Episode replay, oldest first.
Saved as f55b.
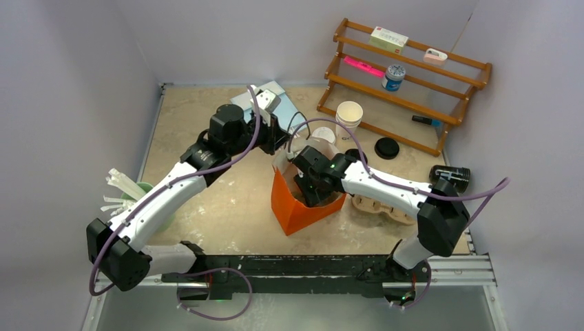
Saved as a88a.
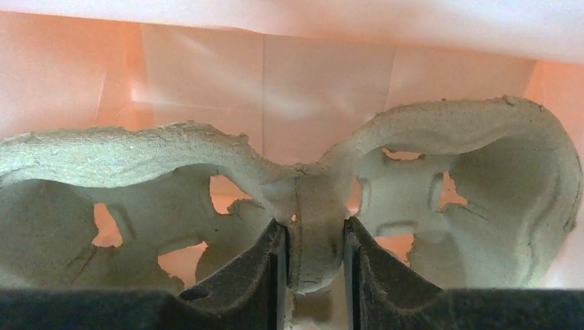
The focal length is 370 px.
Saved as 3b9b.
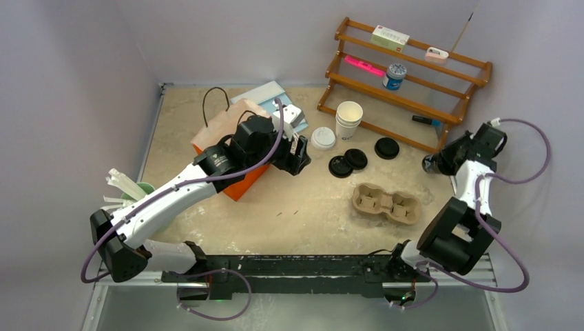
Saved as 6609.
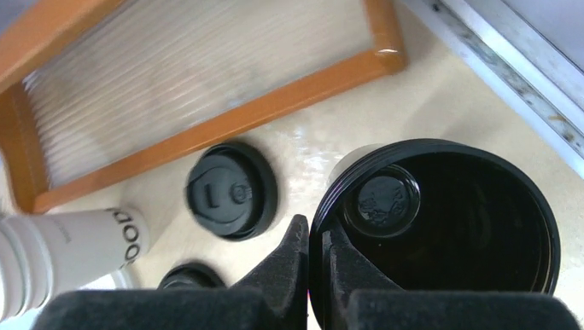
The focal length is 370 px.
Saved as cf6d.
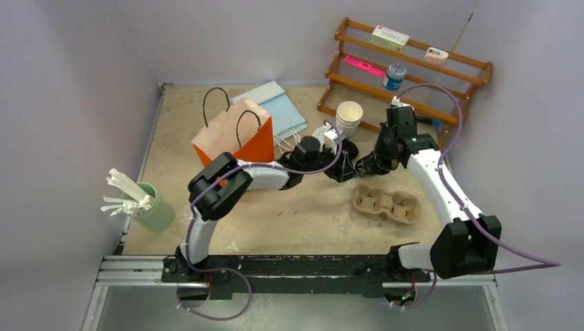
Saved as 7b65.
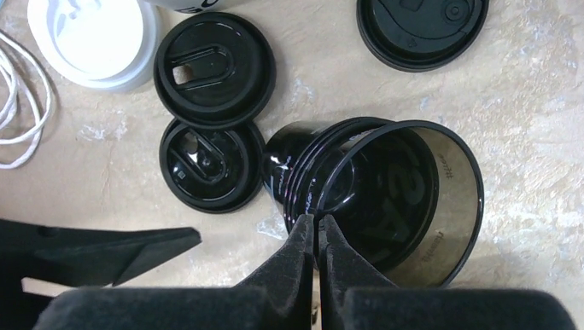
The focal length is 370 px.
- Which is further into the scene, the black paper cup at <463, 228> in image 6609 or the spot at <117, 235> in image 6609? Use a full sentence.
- Comparing how far the black paper cup at <463, 228> in image 6609 and the spot at <117, 235> in image 6609 are from the camera, the farther is the spot at <117, 235> in image 6609.
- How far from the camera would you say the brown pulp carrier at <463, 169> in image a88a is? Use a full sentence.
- The brown pulp carrier at <463, 169> in image a88a appears at a camera distance of 147 mm.
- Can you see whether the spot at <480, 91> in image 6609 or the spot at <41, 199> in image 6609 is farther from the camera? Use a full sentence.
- Comparing the spot at <480, 91> in image 6609 with the spot at <41, 199> in image 6609, the object at greater depth is the spot at <41, 199> in image 6609.
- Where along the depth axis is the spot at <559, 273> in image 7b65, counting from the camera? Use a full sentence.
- Measured from the camera, the spot at <559, 273> in image 7b65 is 275 mm away.
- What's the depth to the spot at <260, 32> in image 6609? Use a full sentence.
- The spot at <260, 32> in image 6609 sits 321 mm from the camera.
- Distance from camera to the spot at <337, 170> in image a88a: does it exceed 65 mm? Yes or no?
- Yes
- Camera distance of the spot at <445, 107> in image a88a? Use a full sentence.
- Looking through the camera, the spot at <445, 107> in image a88a is about 126 mm away.
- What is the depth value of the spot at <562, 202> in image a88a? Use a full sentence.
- The spot at <562, 202> in image a88a has a depth from the camera of 129 mm.
